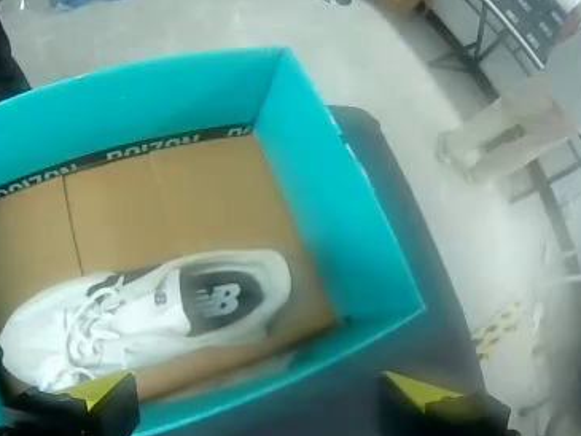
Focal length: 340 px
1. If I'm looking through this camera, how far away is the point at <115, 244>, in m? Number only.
0.334
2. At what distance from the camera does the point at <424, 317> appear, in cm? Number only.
43.5
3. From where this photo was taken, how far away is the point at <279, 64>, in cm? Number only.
33.9
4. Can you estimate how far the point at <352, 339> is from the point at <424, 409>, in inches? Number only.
7.3
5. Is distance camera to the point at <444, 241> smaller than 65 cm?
No.
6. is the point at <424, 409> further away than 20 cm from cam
No.
